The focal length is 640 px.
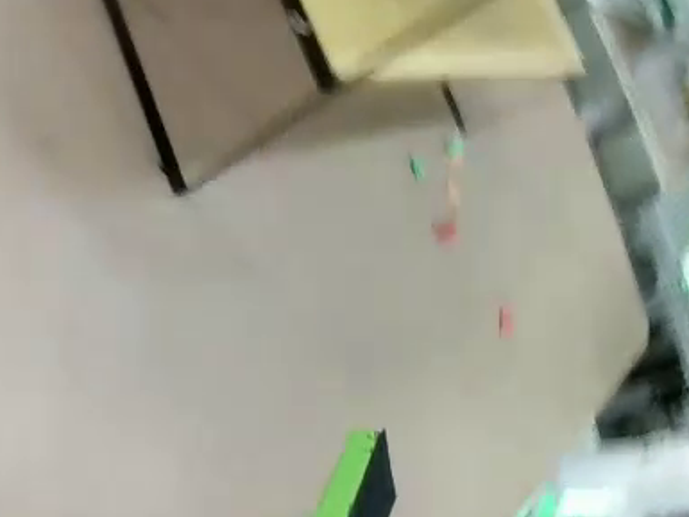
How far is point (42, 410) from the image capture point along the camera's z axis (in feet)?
1.07

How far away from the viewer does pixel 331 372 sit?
1.816 ft

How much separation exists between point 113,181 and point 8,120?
8.7 centimetres

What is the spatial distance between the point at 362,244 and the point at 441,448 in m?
0.23

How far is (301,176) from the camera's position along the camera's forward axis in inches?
24.10

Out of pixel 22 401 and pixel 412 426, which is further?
pixel 412 426

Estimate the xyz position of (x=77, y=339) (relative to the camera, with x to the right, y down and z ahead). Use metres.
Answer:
(-0.160, 0.048, 0.363)

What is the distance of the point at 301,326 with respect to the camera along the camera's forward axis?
54.2cm

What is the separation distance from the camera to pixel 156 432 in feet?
1.26

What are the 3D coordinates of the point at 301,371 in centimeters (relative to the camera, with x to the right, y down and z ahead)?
(-3.5, 9.2, 52.2)

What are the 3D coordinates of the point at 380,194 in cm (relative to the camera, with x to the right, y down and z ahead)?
(4.0, -7.1, 70.6)

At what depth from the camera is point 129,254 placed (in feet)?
1.37

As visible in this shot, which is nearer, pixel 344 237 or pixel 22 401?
pixel 22 401

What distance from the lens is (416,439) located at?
24.13 inches

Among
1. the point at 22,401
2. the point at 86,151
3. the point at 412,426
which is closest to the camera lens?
the point at 22,401

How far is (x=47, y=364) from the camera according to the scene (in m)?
0.34

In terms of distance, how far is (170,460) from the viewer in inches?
15.20

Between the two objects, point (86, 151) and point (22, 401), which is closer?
point (22, 401)

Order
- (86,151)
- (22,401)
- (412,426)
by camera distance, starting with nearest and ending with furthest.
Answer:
(22,401)
(86,151)
(412,426)

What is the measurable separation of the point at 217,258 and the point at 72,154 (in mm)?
138

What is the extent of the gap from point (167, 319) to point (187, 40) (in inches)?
10.34

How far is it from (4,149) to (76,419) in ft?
0.57

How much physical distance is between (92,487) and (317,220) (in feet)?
1.12
